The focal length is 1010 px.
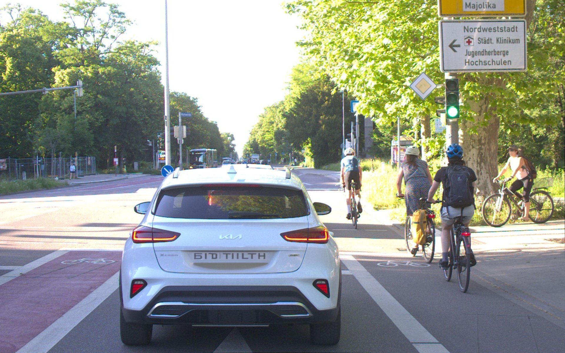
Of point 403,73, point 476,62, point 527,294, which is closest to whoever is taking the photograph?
point 527,294

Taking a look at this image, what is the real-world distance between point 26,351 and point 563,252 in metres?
9.98

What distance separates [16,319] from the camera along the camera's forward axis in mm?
9816

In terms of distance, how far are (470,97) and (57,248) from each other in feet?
35.8

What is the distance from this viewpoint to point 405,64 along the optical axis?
22124mm

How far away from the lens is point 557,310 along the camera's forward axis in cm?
1072

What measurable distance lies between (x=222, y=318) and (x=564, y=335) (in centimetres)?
349

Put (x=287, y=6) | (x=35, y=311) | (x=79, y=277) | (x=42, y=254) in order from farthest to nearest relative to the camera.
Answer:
(x=287, y=6) → (x=42, y=254) → (x=79, y=277) → (x=35, y=311)

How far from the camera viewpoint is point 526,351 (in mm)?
8412

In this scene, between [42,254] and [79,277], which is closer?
[79,277]

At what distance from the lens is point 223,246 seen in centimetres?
754

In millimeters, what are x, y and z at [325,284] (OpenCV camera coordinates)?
(342, 836, 7628)

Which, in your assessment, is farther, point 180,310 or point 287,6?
point 287,6

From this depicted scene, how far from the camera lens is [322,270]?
25.2 feet

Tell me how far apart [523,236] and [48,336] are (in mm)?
12173

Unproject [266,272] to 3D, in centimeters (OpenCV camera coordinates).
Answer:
(-11, 74, 757)

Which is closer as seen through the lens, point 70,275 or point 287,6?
point 70,275

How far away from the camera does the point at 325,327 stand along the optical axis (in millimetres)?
7595

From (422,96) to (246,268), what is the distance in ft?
46.4

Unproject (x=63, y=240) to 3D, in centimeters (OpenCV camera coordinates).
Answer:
(-417, 129, 1940)

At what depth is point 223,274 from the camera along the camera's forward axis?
749 centimetres

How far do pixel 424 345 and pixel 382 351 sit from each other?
46 centimetres

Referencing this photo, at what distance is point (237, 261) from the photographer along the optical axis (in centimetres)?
753
